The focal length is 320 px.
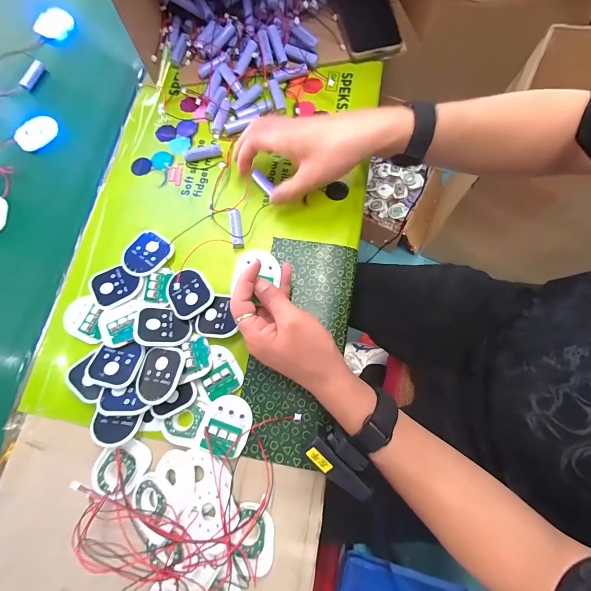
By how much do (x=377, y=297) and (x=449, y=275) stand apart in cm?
13.1

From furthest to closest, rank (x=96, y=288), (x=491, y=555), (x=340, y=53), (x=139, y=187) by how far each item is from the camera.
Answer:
(x=340, y=53) → (x=139, y=187) → (x=96, y=288) → (x=491, y=555)

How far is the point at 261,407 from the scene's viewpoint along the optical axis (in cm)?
33.8

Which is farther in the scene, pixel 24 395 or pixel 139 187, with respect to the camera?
pixel 139 187

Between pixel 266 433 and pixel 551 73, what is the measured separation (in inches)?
40.30

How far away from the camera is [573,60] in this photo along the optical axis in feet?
2.383

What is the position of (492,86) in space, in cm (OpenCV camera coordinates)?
(78.0, -82.9, 126.0)

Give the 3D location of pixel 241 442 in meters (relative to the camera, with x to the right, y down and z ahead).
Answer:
(-0.054, 0.148, 0.319)

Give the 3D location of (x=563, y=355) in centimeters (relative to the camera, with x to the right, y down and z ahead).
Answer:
(28.1, 6.3, 33.4)

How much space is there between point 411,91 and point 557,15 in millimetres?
454

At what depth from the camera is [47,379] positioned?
35.7 centimetres

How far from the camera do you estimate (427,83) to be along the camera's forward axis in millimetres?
1250

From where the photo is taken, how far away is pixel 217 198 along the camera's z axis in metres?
0.408

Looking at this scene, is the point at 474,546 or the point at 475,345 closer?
the point at 474,546

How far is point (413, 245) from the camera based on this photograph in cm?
111.1

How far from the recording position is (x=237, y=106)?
0.443 metres

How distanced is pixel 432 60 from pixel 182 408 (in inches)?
55.87

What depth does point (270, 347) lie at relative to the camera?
11.15 inches

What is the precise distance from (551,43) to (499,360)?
0.763 meters

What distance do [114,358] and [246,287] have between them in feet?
0.539

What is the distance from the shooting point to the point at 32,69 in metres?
0.511

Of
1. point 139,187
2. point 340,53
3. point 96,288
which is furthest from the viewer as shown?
point 340,53
